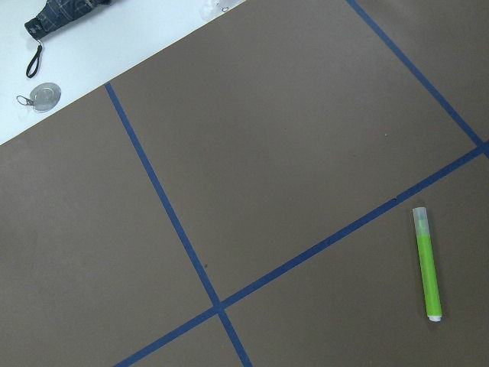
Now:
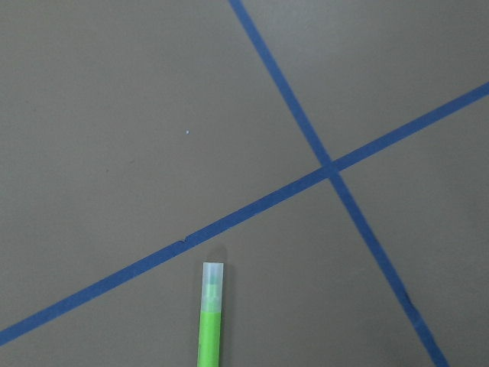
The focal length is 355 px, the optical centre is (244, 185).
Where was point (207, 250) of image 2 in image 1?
[412, 203]
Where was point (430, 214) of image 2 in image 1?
out of view
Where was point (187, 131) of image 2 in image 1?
[385, 134]
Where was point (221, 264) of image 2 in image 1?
[424, 208]
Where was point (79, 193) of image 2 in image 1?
[325, 176]
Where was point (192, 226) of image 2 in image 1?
[399, 189]
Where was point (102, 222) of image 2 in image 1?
[342, 191]
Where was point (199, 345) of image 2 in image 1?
[421, 256]
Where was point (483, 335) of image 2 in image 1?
out of view
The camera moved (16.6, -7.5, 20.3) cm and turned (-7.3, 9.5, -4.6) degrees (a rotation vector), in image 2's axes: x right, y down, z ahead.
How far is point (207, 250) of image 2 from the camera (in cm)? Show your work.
Match in image 1: (412, 203)
Lens distortion: small
Without the rotation = (412, 203) rotated by (7.3, -9.5, 4.6) degrees = (344, 168)
Parallax in x = 344 - 207 = 137 px
Pixels from centre = 344 - 244 = 100 px
Depth = (focal length * move right - pixels from centre * move ahead) / parallax = (355 * 16.6 - 100 * 20.3) / 137 = (5893 - 2030) / 137 = 3863 / 137 = 28.2 cm
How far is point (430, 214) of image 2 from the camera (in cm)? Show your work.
Match in image 1: out of view, so can't triangulate
Estimated depth: about 29.1 cm
